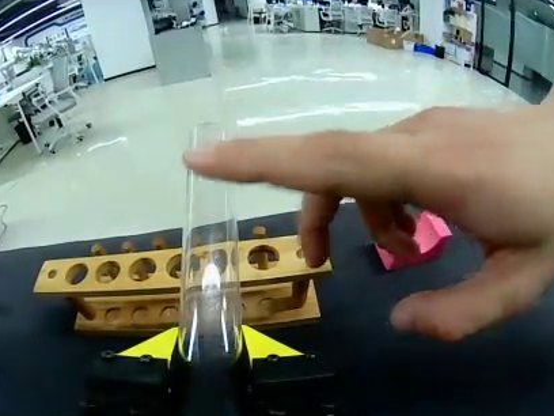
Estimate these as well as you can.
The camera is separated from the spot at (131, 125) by 2466 mm.
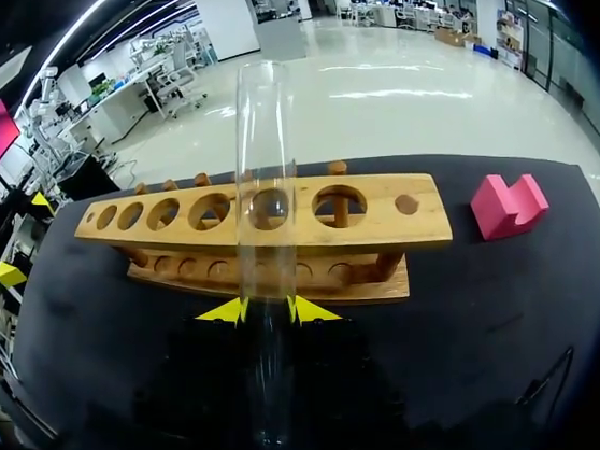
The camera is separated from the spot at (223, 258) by 164 mm.
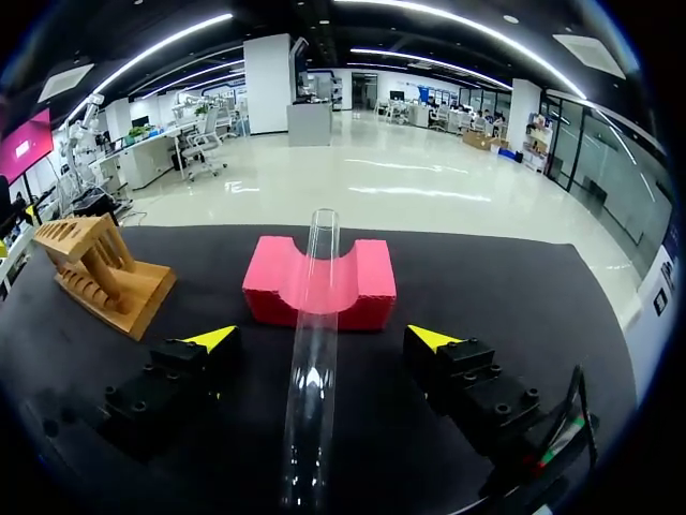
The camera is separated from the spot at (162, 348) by 66 mm.
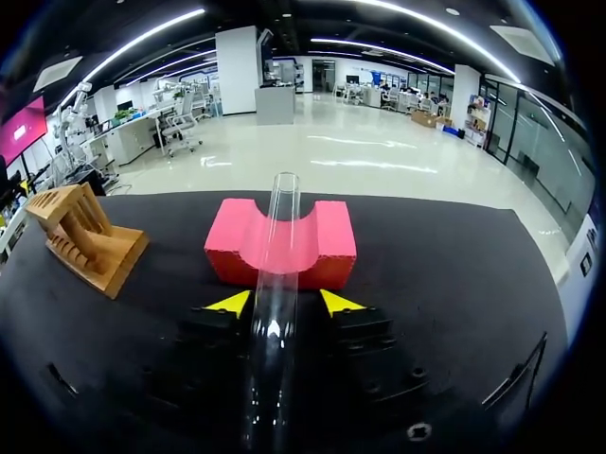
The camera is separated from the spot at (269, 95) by 3018 mm.
